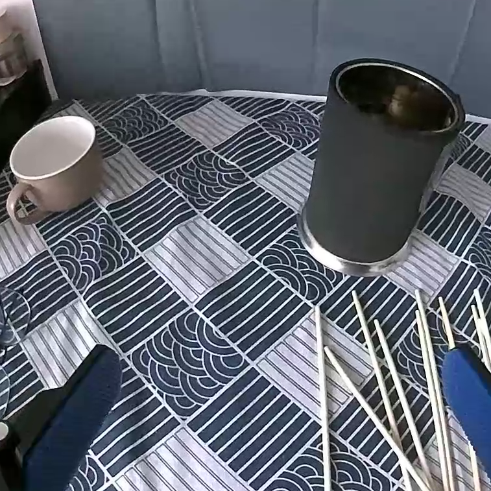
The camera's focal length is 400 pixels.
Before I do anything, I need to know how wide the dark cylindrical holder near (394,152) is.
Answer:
The breadth of the dark cylindrical holder near (394,152) is about 0.092 metres.
